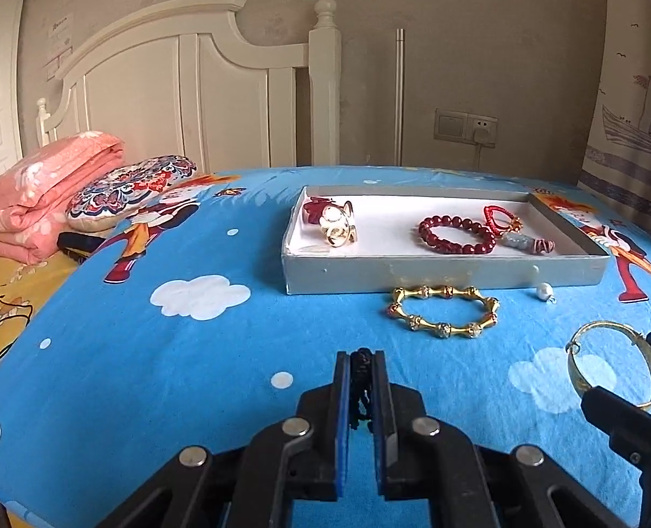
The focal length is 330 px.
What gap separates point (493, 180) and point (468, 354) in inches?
17.72

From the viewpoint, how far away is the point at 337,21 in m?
0.750

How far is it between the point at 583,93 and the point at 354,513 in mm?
1057

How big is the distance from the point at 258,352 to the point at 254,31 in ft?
3.244

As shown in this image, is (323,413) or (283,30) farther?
(283,30)

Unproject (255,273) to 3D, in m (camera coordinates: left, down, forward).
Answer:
(0.060, 0.008, 0.281)

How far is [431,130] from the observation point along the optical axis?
0.833 meters

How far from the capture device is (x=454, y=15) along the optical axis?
26.05 inches

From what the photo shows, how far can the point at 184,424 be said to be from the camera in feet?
0.499

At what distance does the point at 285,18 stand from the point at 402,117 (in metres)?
0.469

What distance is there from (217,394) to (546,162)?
3.222 feet

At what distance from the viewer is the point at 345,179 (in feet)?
1.663

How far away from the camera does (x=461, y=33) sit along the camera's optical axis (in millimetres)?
681

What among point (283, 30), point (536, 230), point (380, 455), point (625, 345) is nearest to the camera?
point (380, 455)

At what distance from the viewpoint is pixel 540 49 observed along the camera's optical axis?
62.7 centimetres

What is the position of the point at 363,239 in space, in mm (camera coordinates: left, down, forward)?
(-37, -24, 321)

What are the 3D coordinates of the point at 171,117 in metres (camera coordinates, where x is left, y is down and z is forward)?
(0.521, -0.490, 0.956)

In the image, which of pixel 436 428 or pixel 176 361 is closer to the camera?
pixel 436 428

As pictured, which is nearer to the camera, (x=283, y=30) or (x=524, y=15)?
(x=524, y=15)

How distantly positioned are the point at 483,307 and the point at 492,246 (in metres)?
0.089

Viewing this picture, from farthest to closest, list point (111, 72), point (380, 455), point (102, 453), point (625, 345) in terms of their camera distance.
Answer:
point (111, 72) → point (625, 345) → point (102, 453) → point (380, 455)

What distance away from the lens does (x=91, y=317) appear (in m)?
0.233

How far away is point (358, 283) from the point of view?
0.242m
